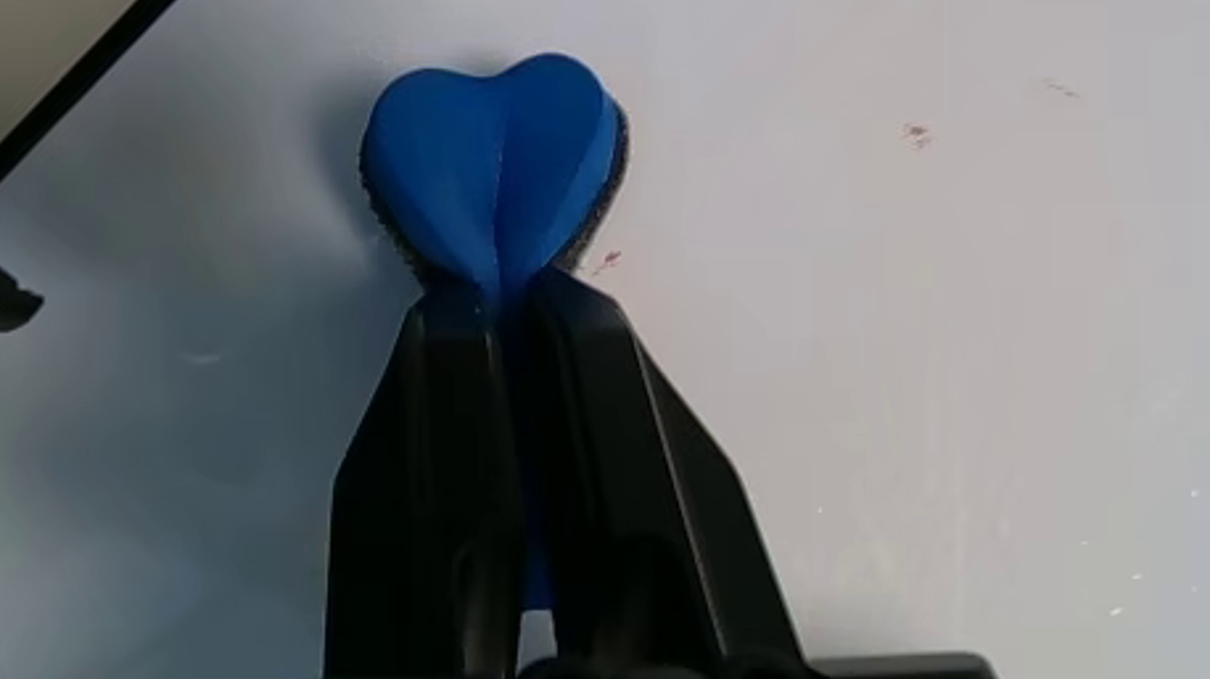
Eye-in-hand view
At what distance from the camera does the blue eraser appear?

Approximately 141 mm

What's the blue eraser's width?

Approximately 37 mm

